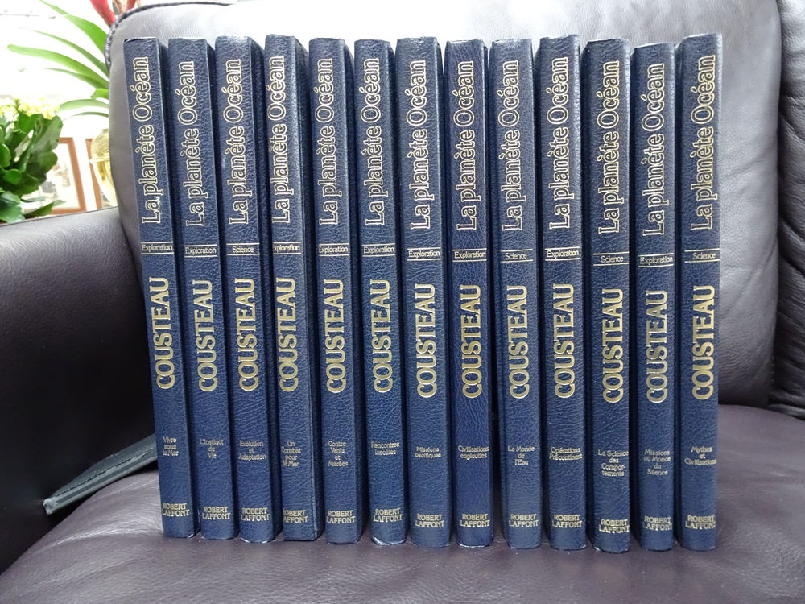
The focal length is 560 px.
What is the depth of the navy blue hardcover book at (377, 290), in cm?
42.0
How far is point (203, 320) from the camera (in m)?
0.412
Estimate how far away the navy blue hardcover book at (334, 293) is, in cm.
42.1
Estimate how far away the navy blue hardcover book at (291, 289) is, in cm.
42.1
